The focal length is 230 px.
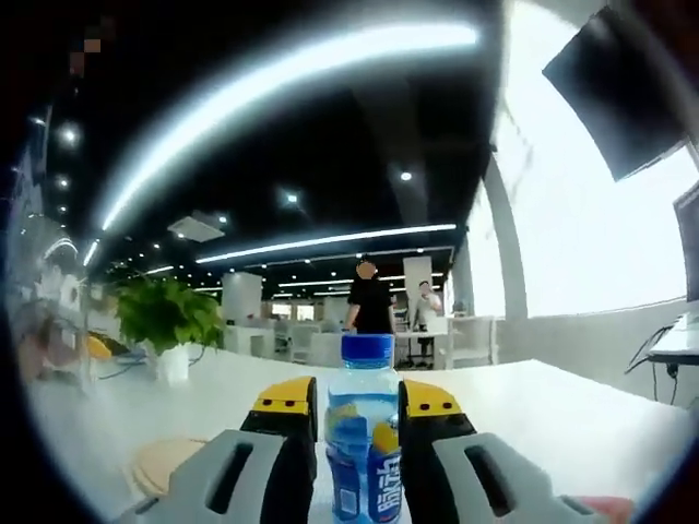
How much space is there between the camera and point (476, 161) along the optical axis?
243.9 cm

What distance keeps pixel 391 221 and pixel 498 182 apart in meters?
2.03

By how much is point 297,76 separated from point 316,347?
7.015 feet

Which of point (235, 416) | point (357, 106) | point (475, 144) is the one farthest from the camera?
point (475, 144)

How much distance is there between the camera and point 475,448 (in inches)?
1.92

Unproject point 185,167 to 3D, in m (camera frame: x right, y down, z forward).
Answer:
(-2.312, -1.348, 2.206)

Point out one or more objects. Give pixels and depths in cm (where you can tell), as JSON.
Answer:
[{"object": "wooden board", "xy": [165, 464]}, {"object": "Mizone bottle", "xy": [365, 437], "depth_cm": 13.2}, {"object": "potted green plant", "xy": [165, 317], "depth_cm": 43.1}]

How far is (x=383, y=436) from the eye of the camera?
5.22 inches

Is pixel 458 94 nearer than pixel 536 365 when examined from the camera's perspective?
No

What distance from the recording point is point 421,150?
2.37m

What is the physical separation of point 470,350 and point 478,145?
7.461ft

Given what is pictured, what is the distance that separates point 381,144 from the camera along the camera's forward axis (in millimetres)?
2318

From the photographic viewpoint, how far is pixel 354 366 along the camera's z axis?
160 millimetres

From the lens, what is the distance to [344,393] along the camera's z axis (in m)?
0.15

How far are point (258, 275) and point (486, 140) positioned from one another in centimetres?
551.5

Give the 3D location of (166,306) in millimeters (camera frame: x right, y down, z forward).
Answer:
(-492, 96, 434)

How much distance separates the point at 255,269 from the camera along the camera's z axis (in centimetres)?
531.6

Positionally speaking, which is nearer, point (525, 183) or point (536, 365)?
point (536, 365)
